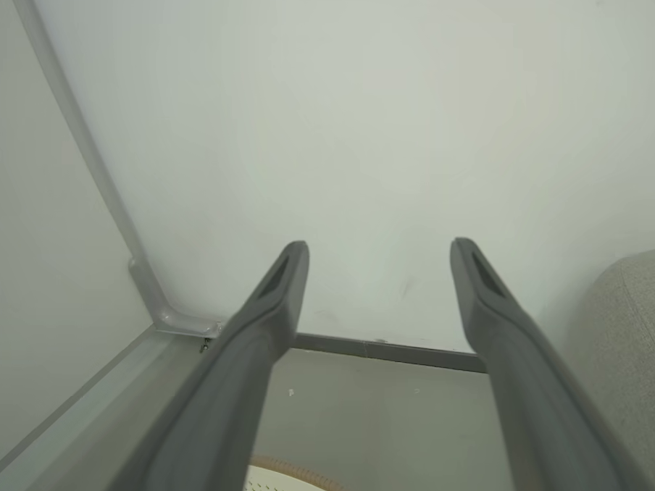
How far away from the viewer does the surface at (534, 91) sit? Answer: around 15.9in
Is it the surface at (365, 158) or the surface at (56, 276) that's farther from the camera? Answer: the surface at (56, 276)
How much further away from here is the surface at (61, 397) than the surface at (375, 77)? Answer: around 9.0in
